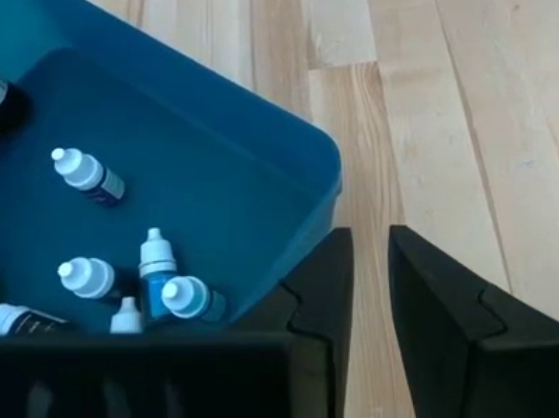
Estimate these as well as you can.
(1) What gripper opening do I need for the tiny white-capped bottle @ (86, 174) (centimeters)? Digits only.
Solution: 1.7
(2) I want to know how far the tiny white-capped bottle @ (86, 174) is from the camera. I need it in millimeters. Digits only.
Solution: 226
